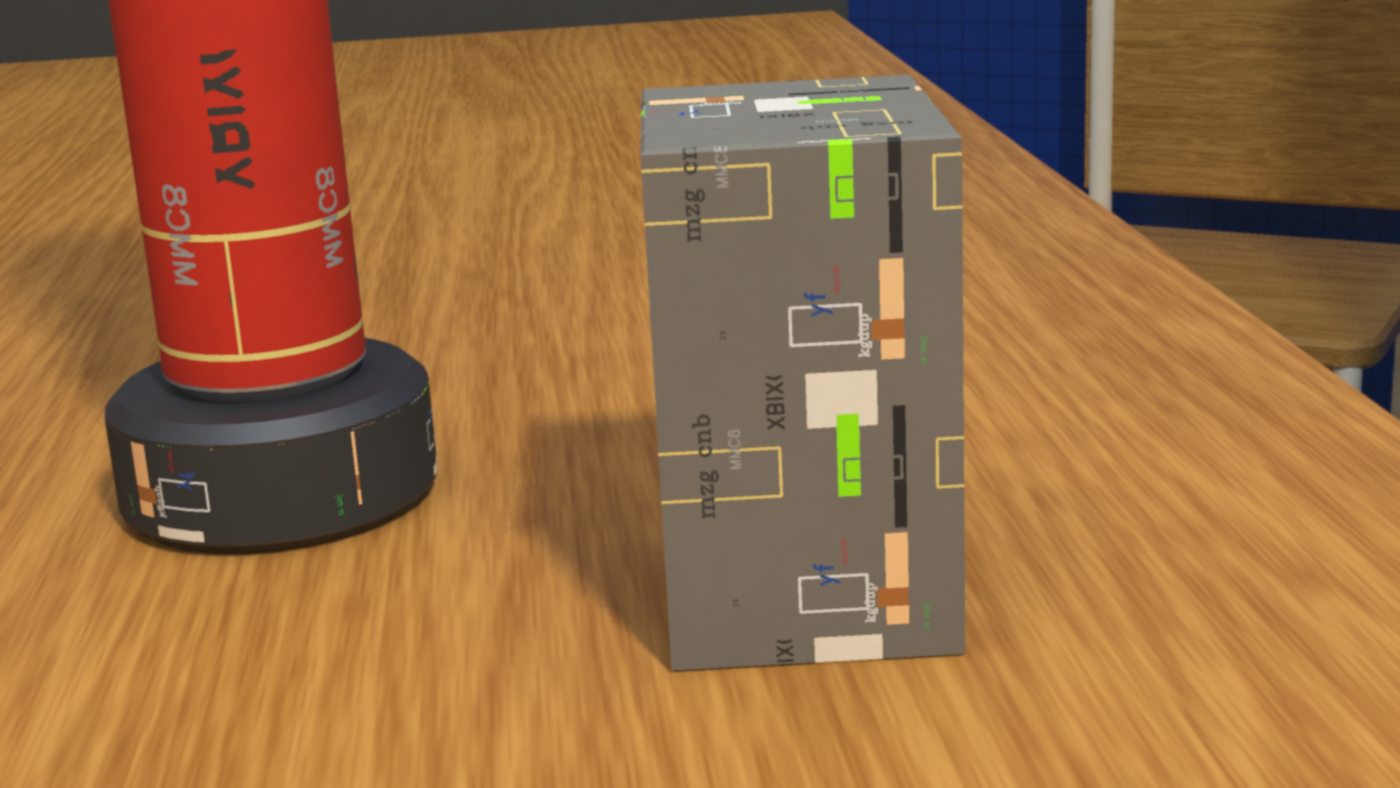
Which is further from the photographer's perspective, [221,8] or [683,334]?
[221,8]

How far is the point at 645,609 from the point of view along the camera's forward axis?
0.443 m

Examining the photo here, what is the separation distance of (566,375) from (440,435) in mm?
62

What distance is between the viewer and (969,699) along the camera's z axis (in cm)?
39.4

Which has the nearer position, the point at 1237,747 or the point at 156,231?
the point at 1237,747

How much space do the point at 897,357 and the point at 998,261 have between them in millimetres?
340

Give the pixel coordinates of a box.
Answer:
(807, 370)

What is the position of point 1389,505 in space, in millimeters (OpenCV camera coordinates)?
(172, 28, 480)

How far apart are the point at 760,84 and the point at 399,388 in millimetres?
129

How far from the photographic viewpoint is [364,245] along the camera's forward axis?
79.5 cm

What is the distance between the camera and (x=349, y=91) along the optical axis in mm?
1175

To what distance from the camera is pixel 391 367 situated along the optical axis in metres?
0.513

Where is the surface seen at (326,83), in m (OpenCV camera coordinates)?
(-0.094, -0.078, 0.482)

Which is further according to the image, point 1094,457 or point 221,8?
point 1094,457

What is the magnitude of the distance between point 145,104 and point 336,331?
0.073m

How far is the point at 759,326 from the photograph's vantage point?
0.388m

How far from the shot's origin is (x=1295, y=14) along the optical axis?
87.97 inches

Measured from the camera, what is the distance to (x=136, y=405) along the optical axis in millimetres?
493
